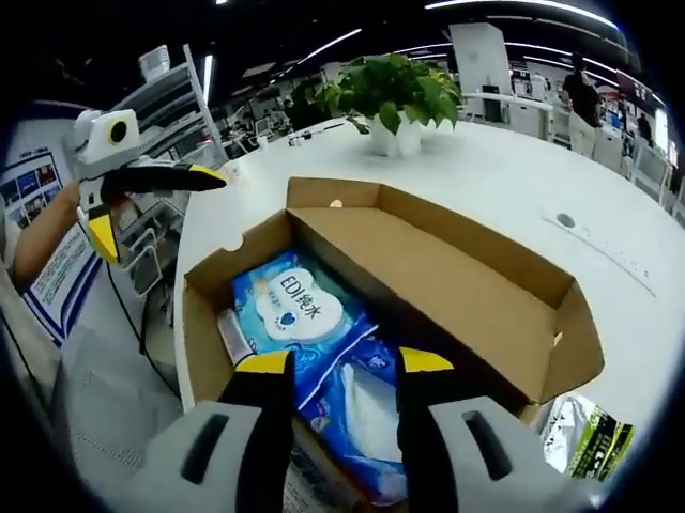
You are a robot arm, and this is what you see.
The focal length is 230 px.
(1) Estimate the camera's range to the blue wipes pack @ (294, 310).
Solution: 20.4 centimeters.
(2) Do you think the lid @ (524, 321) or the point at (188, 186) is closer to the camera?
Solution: The lid @ (524, 321).
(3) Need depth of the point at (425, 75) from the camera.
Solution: 38.4 centimeters.
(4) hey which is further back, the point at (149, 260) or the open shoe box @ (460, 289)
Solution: The point at (149, 260).
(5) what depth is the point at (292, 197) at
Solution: 26.2 centimeters.
